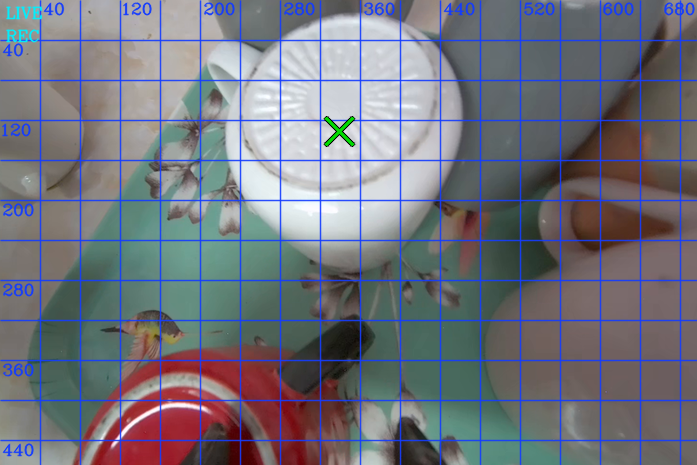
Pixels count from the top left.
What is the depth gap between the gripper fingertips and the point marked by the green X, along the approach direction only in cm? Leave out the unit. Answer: 6.3
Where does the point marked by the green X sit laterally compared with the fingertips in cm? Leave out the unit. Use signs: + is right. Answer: +1.0
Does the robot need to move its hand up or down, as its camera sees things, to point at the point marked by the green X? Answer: up
